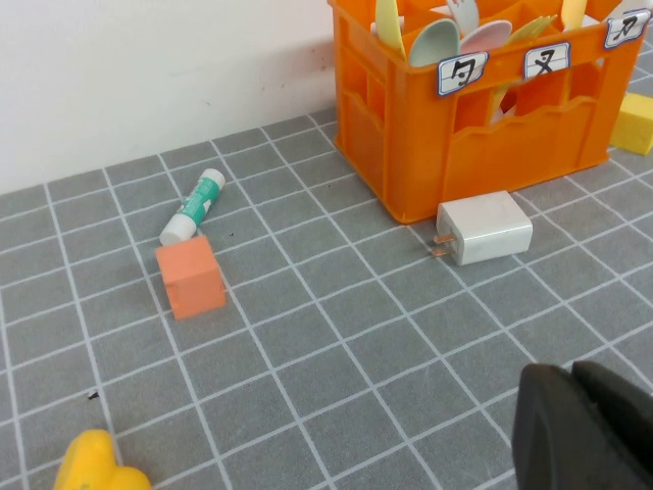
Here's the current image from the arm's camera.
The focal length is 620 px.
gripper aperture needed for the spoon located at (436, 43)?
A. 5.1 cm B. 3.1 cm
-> B.
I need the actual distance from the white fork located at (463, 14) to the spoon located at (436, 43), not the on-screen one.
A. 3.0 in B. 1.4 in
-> A.
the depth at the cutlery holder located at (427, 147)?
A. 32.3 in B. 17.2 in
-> B.
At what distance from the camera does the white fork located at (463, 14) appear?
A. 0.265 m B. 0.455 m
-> B.
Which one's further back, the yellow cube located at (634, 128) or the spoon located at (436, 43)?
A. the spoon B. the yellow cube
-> B.
